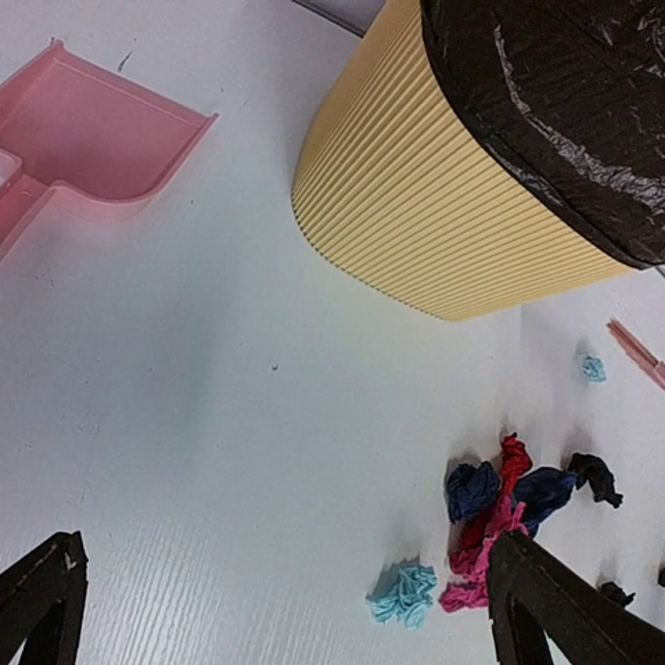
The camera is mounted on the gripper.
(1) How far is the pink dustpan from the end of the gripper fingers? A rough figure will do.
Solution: It measures 301 millimetres.
